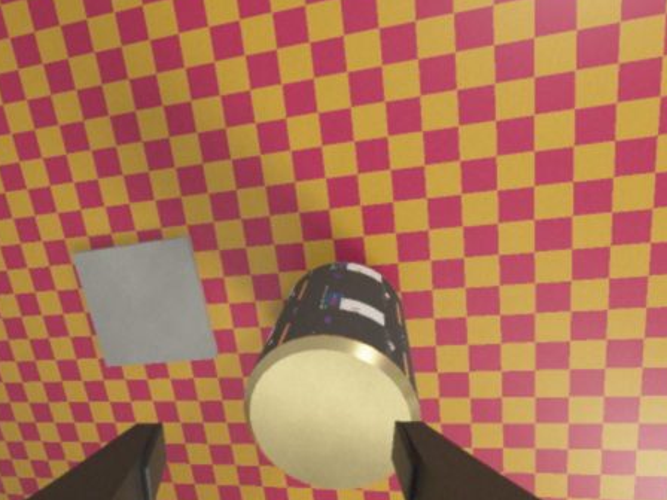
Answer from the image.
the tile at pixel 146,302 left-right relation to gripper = Left
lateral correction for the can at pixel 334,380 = Right
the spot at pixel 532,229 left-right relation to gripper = Right
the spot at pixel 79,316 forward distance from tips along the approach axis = 181 mm
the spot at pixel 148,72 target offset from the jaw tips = Left 78 mm / up 118 mm / forward 176 mm
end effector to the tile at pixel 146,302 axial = 165 mm
